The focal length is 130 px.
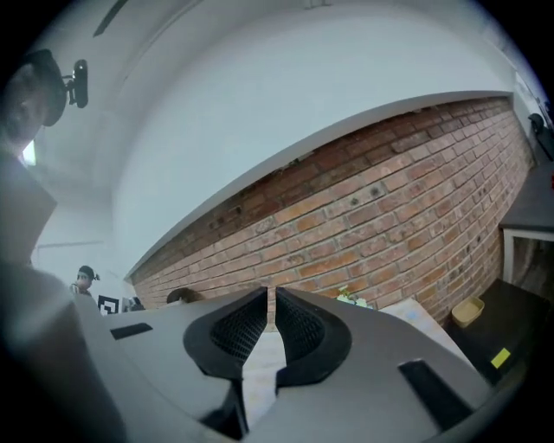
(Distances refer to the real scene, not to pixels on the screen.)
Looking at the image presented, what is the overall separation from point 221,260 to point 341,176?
0.660 meters

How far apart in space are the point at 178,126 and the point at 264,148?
648mm

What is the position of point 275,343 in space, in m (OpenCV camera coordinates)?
(0.000, 0.535, 0.463)

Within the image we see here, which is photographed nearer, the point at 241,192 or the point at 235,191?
the point at 235,191

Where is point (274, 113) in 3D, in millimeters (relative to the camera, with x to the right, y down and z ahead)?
(-3, -372, 372)

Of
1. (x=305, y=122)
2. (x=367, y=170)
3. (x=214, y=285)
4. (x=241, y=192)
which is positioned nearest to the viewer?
(x=305, y=122)

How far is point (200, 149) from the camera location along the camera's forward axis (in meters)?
0.486

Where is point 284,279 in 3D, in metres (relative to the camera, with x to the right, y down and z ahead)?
(0.035, 0.233, 0.519)

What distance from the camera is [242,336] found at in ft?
0.242

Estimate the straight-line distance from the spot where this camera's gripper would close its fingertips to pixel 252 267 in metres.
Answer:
0.497

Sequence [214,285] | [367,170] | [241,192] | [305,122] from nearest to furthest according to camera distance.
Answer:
[305,122], [367,170], [241,192], [214,285]

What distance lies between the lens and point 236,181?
442mm

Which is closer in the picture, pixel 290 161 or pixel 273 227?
pixel 290 161

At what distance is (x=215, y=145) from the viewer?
0.456 metres

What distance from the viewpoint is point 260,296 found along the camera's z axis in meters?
0.097

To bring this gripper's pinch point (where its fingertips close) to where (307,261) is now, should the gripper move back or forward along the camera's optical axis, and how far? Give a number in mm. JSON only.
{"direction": "forward", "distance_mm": 381}

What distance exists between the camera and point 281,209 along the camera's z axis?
1.712 feet

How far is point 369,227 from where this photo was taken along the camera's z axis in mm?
412

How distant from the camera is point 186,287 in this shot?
0.730m

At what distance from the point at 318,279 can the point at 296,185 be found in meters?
0.378

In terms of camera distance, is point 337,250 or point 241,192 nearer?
point 337,250

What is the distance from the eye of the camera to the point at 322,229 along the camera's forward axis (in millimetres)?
469

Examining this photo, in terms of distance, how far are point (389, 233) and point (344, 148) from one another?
1.171 ft

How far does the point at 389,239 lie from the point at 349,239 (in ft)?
0.498

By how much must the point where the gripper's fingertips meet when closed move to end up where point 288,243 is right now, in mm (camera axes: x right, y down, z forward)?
(58, 29, 406)

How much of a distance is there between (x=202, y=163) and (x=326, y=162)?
19.52 inches

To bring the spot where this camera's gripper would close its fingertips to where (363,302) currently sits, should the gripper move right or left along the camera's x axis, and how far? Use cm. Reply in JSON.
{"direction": "right", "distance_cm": 26.9}
